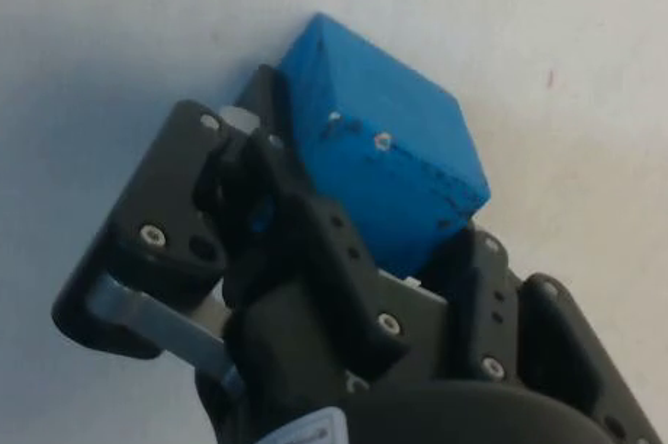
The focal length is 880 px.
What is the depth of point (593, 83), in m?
0.258
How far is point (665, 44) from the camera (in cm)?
24.9
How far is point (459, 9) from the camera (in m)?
0.241
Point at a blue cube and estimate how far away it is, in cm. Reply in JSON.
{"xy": [385, 145], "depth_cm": 20.8}
